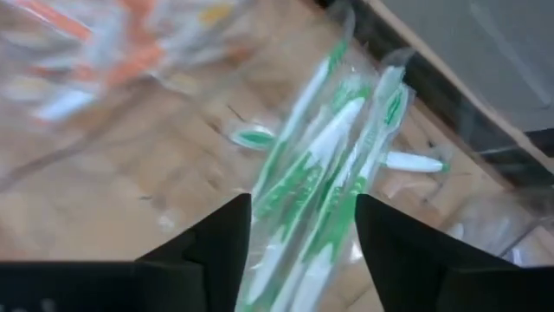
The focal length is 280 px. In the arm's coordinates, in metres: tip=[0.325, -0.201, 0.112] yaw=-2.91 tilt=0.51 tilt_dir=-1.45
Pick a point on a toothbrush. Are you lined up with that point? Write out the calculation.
Toothbrush: at (308, 168)
Where the gripper would land: (285, 201)
Error right in the image ≈ 0.014 m
Error up in the image ≈ 0.022 m
Image right, in the arm's axes = (cos(yaw), sin(yaw)) = (cos(-2.91), sin(-2.91)) = (-0.973, -0.230)
Image up, in the arm's axes = (-sin(yaw), cos(yaw)) = (0.230, -0.973)
Move = error right × image right + error up × image up = 0.014 × (-0.973, -0.230) + 0.022 × (0.230, -0.973) = (-0.009, -0.025) m
New position = tip + move = (0.325, -0.201) + (-0.009, -0.025) = (0.316, -0.226) m
Length of the move = √((-0.009)² + (-0.025)²) = 0.027 m
Lined up (within 0.02 m)? 0.027 ≥ 0.02, so no
